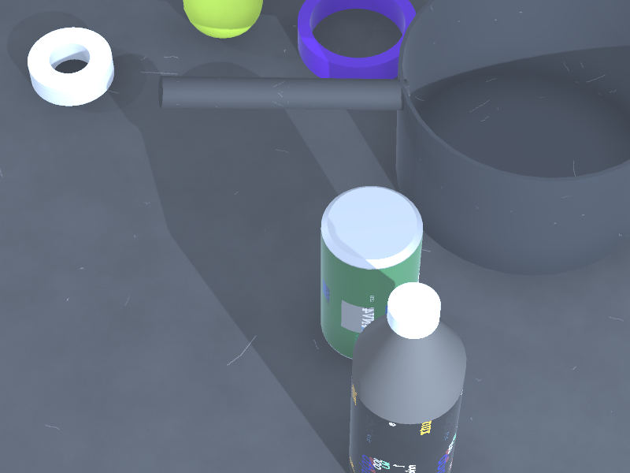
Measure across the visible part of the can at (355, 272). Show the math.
True size ≈ 6.4 cm
Edge pixels: (320, 272), (418, 272)
Apparent size = 418 - 320 = 98 px
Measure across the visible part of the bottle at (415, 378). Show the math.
True size ≈ 6.6 cm
Edge pixels: (352, 376), (463, 380)
Apparent size = √((463 - 352)² + (380 - 376)²) = 111 px
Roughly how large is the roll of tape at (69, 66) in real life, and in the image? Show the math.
True size ≈ 6.5 cm
Edge pixels: (29, 74), (112, 58)
Apparent size = √((112 - 29)² + (74 - 58)²) = 85 px
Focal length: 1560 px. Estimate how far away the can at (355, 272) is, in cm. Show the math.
Depth = focal length · true size / apparent size = 1560 · 6.4 / 98 = 101.9 cm
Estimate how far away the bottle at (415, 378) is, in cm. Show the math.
Depth = focal length · true size / apparent size = 1560 · 6.6 / 111 = 92.8 cm
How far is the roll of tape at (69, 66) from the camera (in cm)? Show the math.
Depth = focal length · true size / apparent size = 1560 · 6.5 / 85 = 119.3 cm
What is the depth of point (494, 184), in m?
1.051
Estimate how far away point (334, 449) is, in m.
1.049
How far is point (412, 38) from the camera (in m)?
1.126
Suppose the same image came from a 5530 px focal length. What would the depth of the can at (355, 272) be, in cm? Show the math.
Depth = focal length · true size / apparent size = 5530 · 6.4 / 98 = 361.1 cm
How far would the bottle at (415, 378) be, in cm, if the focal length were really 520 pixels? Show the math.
Depth = focal length · true size / apparent size = 520 · 6.6 / 111 = 30.9 cm
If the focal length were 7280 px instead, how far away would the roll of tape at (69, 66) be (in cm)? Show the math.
Depth = focal length · true size / apparent size = 7280 · 6.5 / 85 = 556.7 cm
